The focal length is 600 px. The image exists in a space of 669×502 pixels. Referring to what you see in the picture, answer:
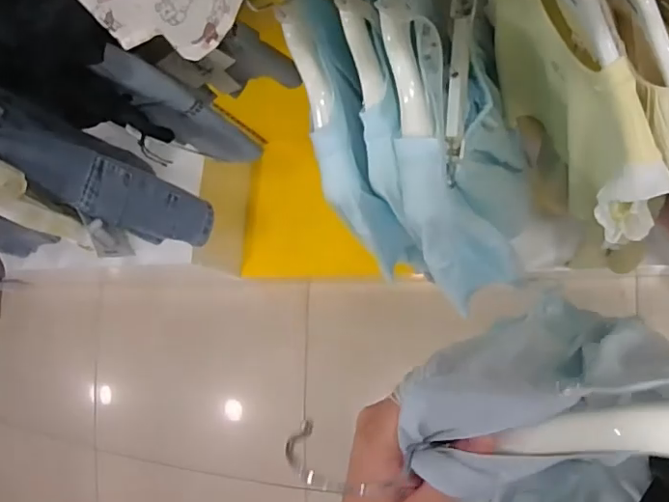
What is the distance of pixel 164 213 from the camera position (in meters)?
0.726

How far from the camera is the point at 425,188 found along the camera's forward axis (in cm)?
50.8

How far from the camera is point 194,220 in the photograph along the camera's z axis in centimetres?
76.1

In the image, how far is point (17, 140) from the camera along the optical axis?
21.85 inches

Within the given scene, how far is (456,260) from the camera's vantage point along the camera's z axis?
58.4 centimetres

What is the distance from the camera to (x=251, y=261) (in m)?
1.509

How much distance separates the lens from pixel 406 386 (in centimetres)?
25.1

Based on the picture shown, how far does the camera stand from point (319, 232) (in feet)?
4.771

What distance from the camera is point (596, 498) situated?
395mm
